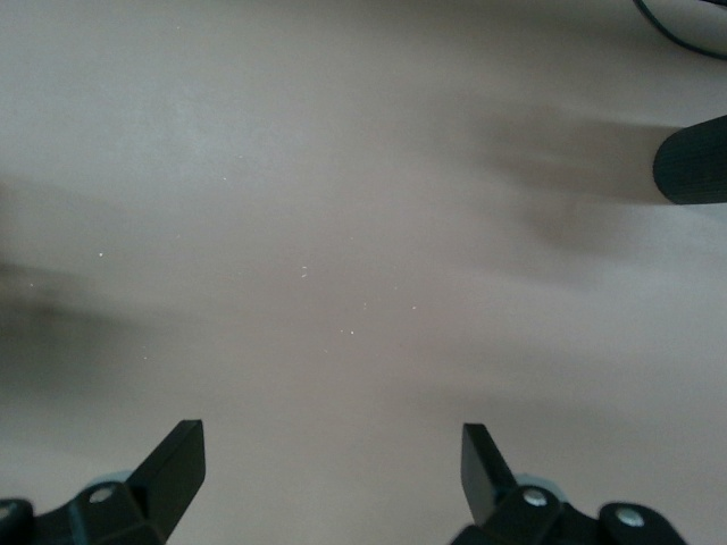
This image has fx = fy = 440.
What depth would a depth sensor at the camera report for the spot at (60, 227) in mm? Answer in JSON. Answer: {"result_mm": 564}
What depth would a depth sensor at the camera report for the spot at (487, 443) in mm? Answer in JSON. Answer: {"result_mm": 130}
What depth would a depth sensor at the camera report for the spot at (676, 115) in mm? Answer in JSON. Answer: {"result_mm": 541}
What depth would a depth sensor at the camera report for the spot at (471, 397) in mm? Answer in JSON. Answer: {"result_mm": 589}
What depth would a depth sensor at the camera report for the spot at (138, 159) in mm? Answer in JSON. Answer: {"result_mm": 553}
